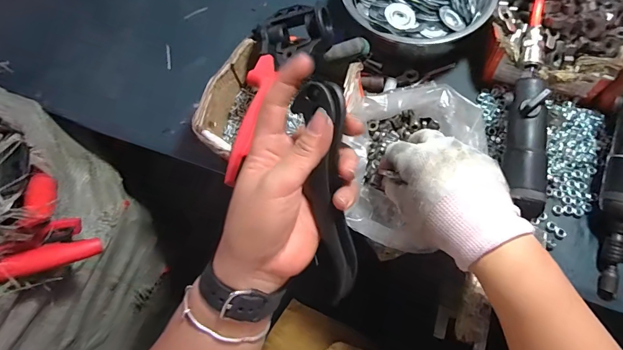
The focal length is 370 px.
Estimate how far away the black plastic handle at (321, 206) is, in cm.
27.0
